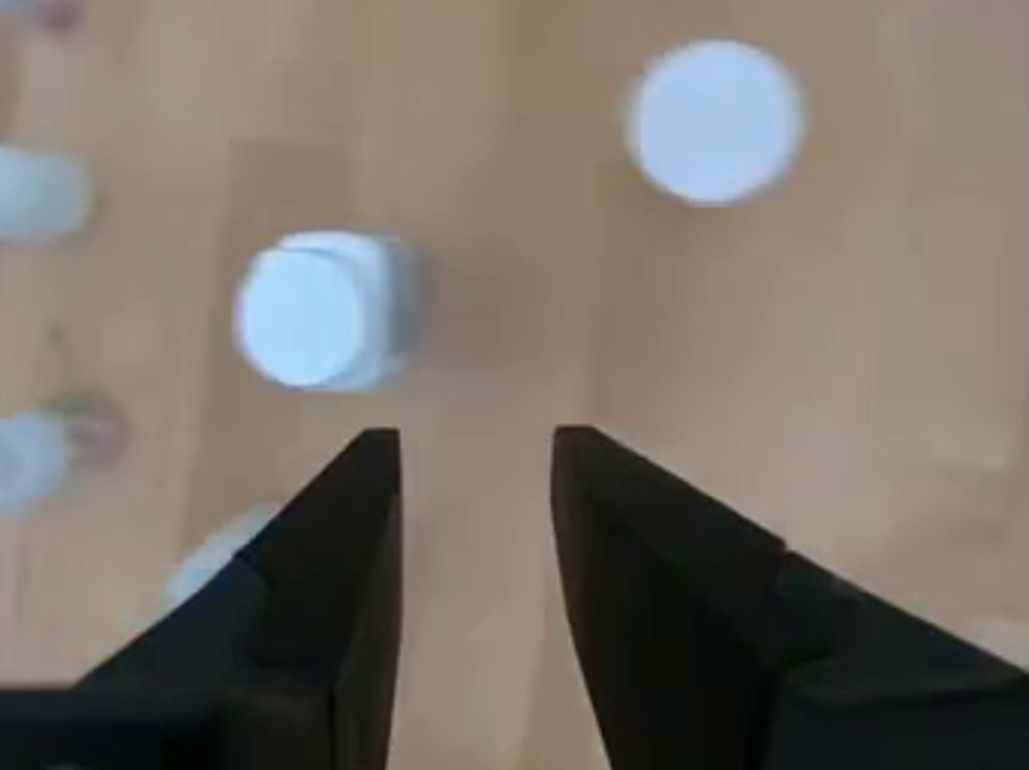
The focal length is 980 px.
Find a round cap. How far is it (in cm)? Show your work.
Location: (717, 118)
Endpoints: (627, 123), (804, 123)
Apparent size = 804 − 627 = 177 px
Real size ≈ 4.7 cm
Distance = focal length × real size ÷ apparent size = 980 × 4.7 ÷ 177 = 26.0 cm
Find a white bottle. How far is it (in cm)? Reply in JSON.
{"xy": [329, 290], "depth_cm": 27.8}
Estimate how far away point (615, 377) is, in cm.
34.4
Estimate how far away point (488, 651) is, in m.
0.36
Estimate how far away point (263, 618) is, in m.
0.07
